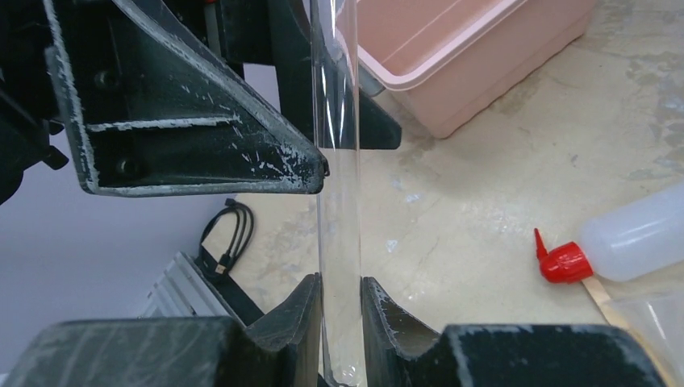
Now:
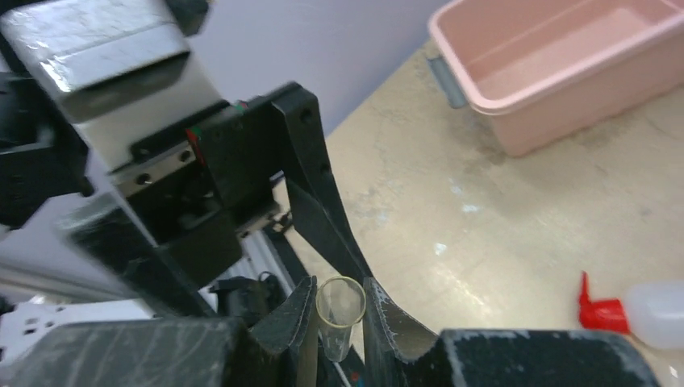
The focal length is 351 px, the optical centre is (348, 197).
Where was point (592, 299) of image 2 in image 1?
[549, 250]
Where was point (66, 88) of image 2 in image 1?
moved
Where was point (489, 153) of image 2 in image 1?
[419, 141]
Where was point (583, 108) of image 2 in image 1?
[491, 74]
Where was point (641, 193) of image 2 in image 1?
[565, 142]
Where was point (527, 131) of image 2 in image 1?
[446, 106]
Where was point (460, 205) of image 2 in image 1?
[402, 198]
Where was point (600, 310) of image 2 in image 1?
[559, 258]
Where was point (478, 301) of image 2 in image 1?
[441, 287]
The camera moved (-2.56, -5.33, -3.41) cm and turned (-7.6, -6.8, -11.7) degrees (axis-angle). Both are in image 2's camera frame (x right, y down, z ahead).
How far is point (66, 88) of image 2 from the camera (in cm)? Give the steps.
Same point in image 1: it moved, so can't triangulate
Depth ≈ 9.4 cm
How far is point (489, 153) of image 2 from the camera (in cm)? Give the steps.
Same point in image 1: (419, 141)
Lens distortion: small
Without the rotation = (419, 141) rotated by (7.6, 6.8, 11.7) degrees = (482, 111)
Shift in y = 111 − 153 = -42 px
Pixels from centre = 111 − 197 = -86 px
Depth = (focal length × move down − pixels from centre × move ahead) ÷ shift = (351 × (-5.33) − (-86) × (-3.41)) ÷ (-42) = (-1870.83 − 293.26) ÷ (-42) = -2164.09 ÷ (-42) = 51.5 cm
